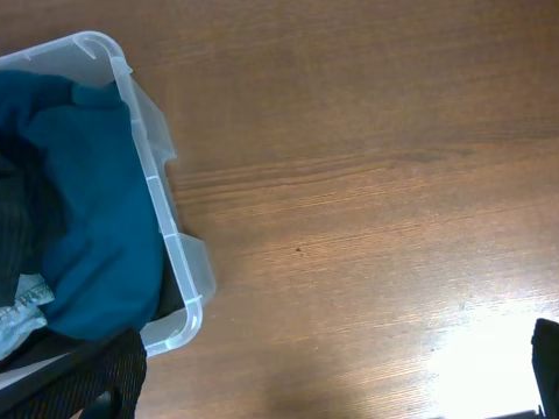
1. In the photo, does the black cloth at (9, 221) appear to the left of the hand? (yes/no)
Yes
2. Looking at this photo, what's the depth of the blue garment at (100, 271)? (Unit: inches) Just the number.
12.9
3. What distance is the black cloth at (9, 221) from the camera at? (Unit: inches) Just the number.
12.1
4. State whether the blue garment at (100, 271) appears left or right of the gripper.
left
